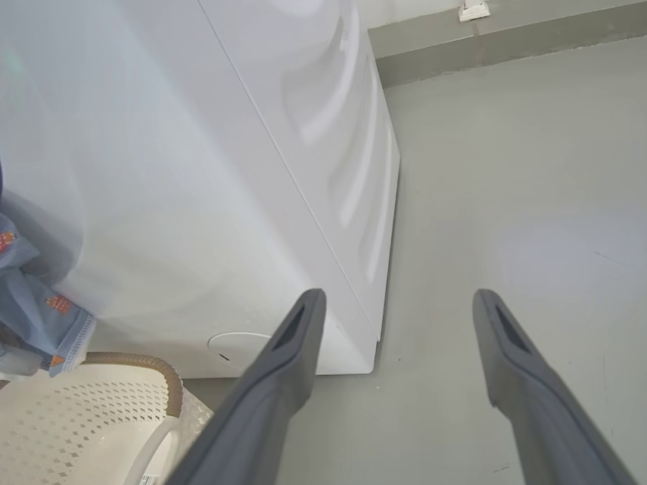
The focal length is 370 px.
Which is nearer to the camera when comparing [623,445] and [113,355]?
[623,445]

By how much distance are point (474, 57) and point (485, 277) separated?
1.920ft

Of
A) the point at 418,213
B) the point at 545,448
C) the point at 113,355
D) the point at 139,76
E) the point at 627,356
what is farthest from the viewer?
the point at 418,213

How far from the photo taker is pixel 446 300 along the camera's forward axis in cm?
44.6

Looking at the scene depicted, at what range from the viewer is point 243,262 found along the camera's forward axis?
287mm

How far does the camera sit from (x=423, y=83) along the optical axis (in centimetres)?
83.4

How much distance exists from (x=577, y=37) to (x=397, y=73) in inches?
15.41

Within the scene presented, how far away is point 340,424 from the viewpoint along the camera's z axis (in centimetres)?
41.0

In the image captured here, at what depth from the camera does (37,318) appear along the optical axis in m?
0.348

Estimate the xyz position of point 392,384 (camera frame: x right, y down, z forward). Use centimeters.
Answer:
(7.7, 16.0, 41.0)

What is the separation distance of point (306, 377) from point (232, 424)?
0.022 meters

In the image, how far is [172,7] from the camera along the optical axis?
18.8 cm

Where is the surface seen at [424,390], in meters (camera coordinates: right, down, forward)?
(0.109, 0.160, 0.390)

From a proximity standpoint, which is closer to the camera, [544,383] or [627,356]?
[544,383]

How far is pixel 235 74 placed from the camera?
0.230 metres

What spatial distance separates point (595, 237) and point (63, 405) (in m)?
0.689

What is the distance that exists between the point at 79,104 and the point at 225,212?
0.296ft

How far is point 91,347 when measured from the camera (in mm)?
474

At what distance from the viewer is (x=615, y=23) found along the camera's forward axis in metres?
0.649

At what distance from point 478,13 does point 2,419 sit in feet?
3.544

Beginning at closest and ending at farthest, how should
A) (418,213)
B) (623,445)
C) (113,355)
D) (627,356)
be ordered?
(623,445), (627,356), (113,355), (418,213)

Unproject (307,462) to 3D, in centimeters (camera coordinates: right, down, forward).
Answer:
(-1.6, 23.2, 39.9)

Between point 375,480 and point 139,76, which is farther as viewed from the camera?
point 375,480
